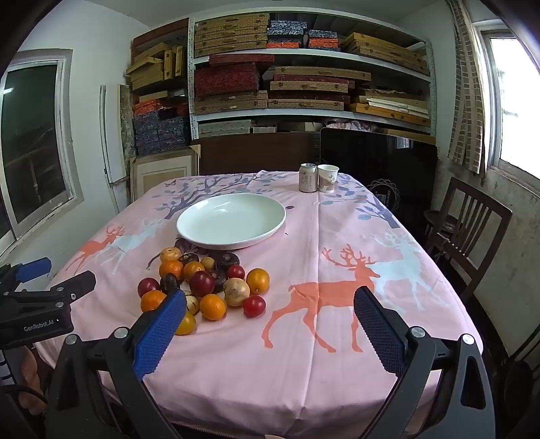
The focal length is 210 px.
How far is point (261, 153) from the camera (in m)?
1.39
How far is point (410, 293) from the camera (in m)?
0.27
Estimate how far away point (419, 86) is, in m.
1.13
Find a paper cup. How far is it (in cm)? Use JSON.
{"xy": [327, 171], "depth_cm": 63.7}
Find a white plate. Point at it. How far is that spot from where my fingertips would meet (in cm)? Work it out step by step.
Where the fingertips would meet: at (273, 287), depth ~ 12.9 cm
White plate: at (231, 221), depth ~ 50.6 cm
Forward = object depth - fingertip depth = 50.6 - 12.9 = 37.7 cm
Right of the fingertips ~ -9.9 cm
Down from the fingertips ~ -5.8 cm
Total distance = sqrt(forward**2 + right**2 + down**2) = sqrt(37.7**2 + (-9.9)**2 + (-5.8)**2) = 39.4 cm
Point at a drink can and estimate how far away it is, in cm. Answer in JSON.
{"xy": [308, 170], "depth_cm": 65.5}
